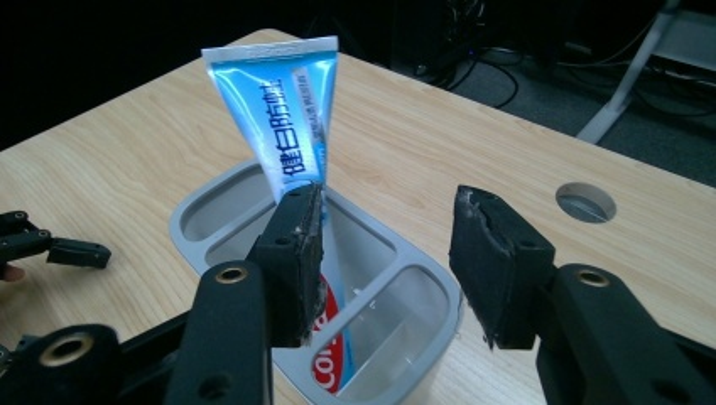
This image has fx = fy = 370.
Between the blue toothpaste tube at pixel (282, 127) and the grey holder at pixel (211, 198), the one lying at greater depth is the grey holder.
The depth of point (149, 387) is 6.0 cm.
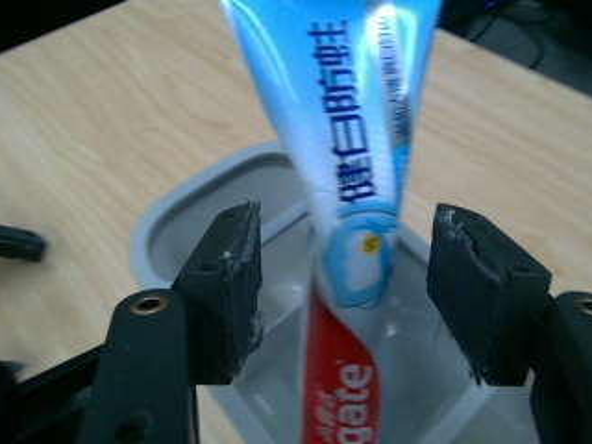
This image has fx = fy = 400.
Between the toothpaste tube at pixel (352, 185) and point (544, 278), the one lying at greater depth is the toothpaste tube at pixel (352, 185).
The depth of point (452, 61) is 36.3 cm.
